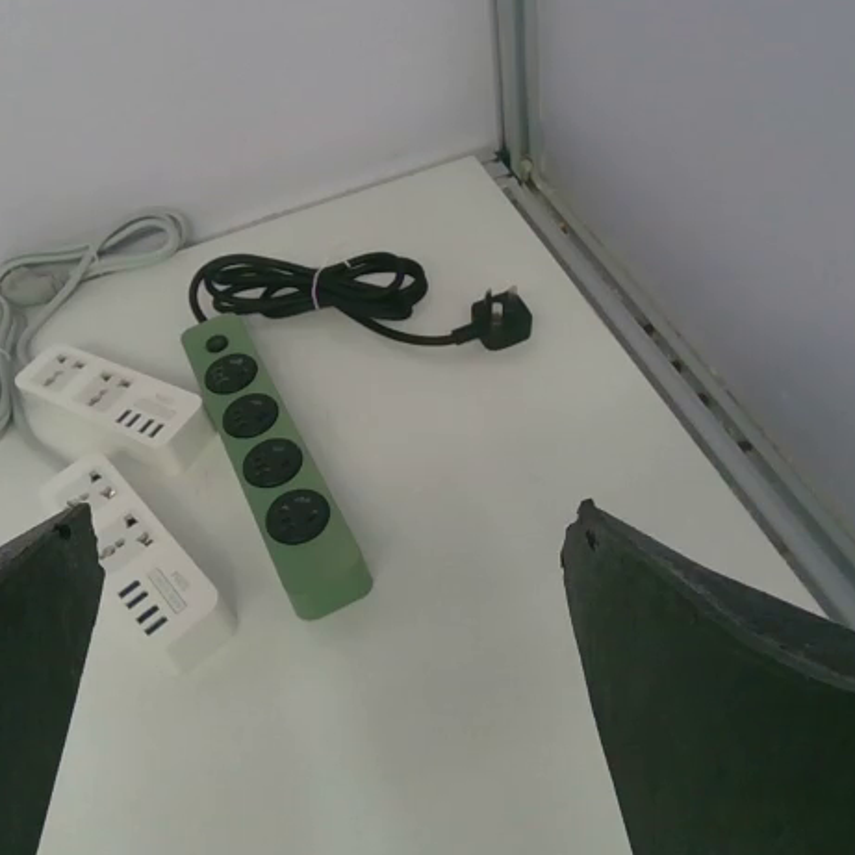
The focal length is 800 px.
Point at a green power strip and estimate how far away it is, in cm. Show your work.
Location: (277, 459)
Opposite edges: (240, 479), (304, 450)
Size in the image = sqrt((304 - 240)^2 + (479 - 450)^2) = 70 px
True size ≈ 4.2 cm
Depth = focal length * true size / size in the image = 800 * 4.2 / 70 = 48.0 cm
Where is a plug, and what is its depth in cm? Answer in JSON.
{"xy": [503, 321], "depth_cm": 53.7}
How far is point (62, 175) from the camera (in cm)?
66.1
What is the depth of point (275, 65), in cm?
64.3
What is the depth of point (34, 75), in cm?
60.3
